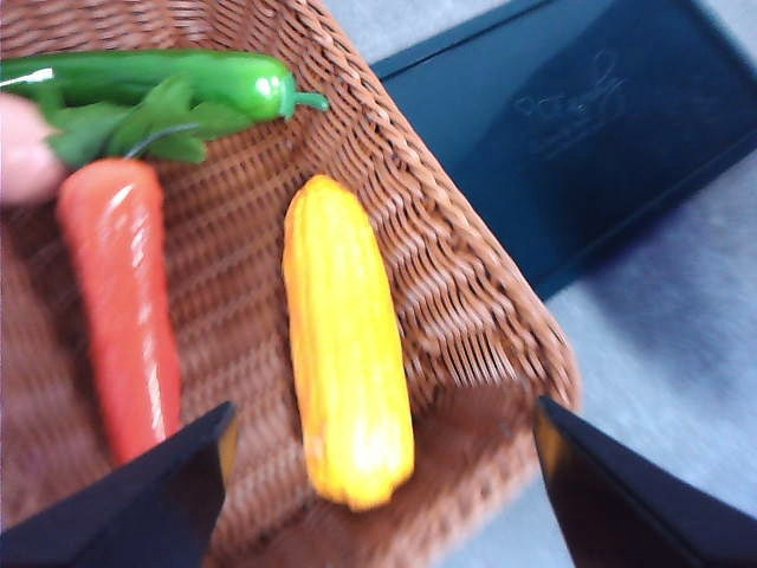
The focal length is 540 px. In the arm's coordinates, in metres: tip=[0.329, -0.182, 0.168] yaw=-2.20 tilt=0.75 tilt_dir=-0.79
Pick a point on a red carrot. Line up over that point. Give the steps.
Red carrot: pixel (120, 312)
Spot straight below the gripper: (358, 446)
Gap right in the image ≈ -0.094 m
Gap up in the image ≈ 0.051 m
Image right, in the arm's axes = (cos(yaw), sin(yaw)) = (cos(-2.20), sin(-2.20)) = (-0.589, -0.808)
Image up, in the arm's axes = (-sin(yaw), cos(yaw)) = (0.808, -0.589)
Move = gap right * image right + gap up * image up = -0.094 * (-0.589, -0.808) + 0.051 * (0.808, -0.589) = (0.097, 0.046) m
Target = tip + move = (0.329, -0.182) + (0.097, 0.046) = (0.426, -0.136) m
Length of the move = sqrt(0.097^2 + 0.046^2) = 0.107 m
Lined up to begin with (within 0.02 m)? 0.107 >= 0.02, so no
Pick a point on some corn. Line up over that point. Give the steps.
Corn: pixel (347, 344)
Spot straight below the gripper: (358, 446)
Gap right in the image ≈ -0.005 m
Gap up in the image ≈ 0.038 m
Image right, in the arm's axes = (cos(yaw), sin(yaw)) = (cos(-2.20), sin(-2.20)) = (-0.589, -0.808)
Image up, in the arm's axes = (-sin(yaw), cos(yaw)) = (0.808, -0.589)
Move = gap right * image right + gap up * image up = -0.005 * (-0.589, -0.808) + 0.038 * (0.808, -0.589) = (0.034, -0.018) m
Target = tip + move = (0.329, -0.182) + (0.034, -0.018) = (0.363, -0.200) m
Length of the move = sqrt(0.034^2 + (-0.018)^2) = 0.038 m
Lined up to begin with (within 0.02 m)? 0.038 >= 0.02, so no
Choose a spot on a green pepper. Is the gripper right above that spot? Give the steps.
Green pepper: pixel (153, 83)
Spot straight below the gripper: (358, 446)
Gap right in the image ≈ -0.093 m
Gap up in the image ≈ 0.151 m
Image right, in the arm's axes = (cos(yaw), sin(yaw)) = (cos(-2.20), sin(-2.20)) = (-0.589, -0.808)
Image up, in the arm's axes = (-sin(yaw), cos(yaw)) = (0.808, -0.589)
Move = gap right * image right + gap up * image up = -0.093 * (-0.589, -0.808) + 0.151 * (0.808, -0.589) = (0.177, -0.014) m
Target = tip + move = (0.329, -0.182) + (0.177, -0.014) = (0.506, -0.196) m
Length of the move = sqrt(0.177^2 + (-0.014)^2) = 0.178 m
Lined up (within 0.02 m)? 0.178 >= 0.02, so no
